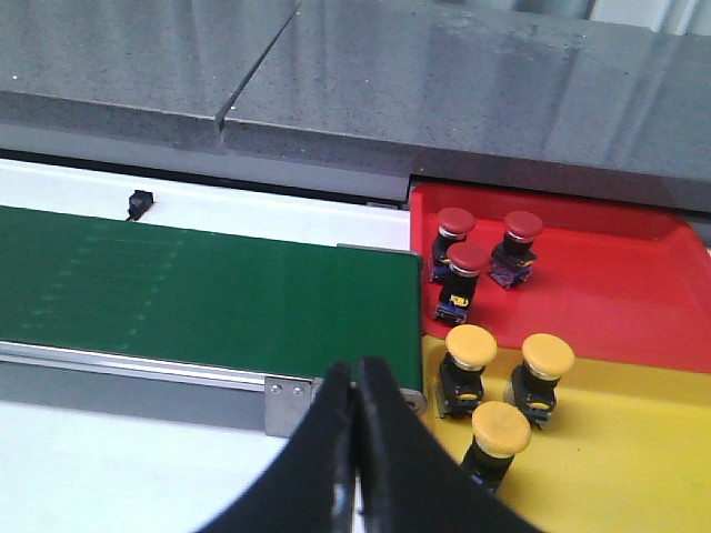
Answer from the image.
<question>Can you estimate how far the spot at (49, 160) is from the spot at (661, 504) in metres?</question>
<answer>0.728</answer>
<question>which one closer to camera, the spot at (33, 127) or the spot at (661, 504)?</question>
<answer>spot at (661, 504)</answer>
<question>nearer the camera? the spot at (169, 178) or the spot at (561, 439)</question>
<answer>spot at (561, 439)</answer>
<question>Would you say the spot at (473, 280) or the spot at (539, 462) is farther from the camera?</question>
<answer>spot at (473, 280)</answer>
